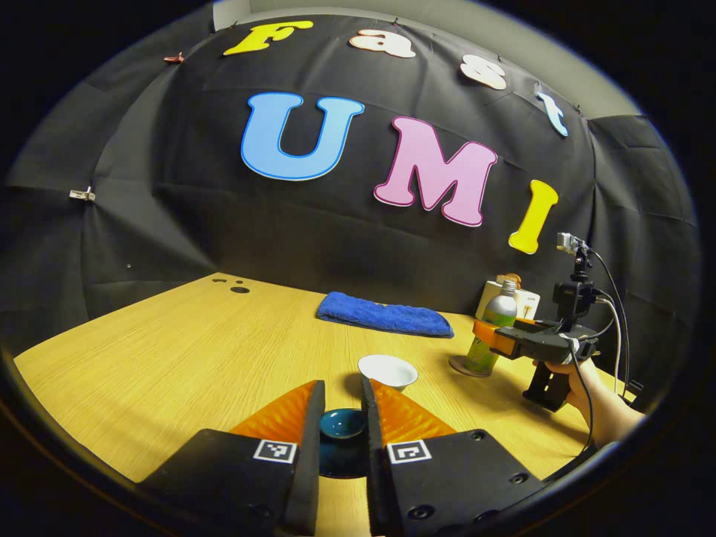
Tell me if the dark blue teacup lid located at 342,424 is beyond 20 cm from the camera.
No.

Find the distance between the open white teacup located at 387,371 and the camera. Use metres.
It's about 0.304 m away.

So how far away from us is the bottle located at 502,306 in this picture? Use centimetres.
Its depth is about 35.1 cm.

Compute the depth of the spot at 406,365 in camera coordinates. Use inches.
About 11.9 in from the camera.

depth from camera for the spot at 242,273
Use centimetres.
Roughly 67.1 cm from the viewpoint.

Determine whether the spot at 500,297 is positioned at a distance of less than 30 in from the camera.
Yes.

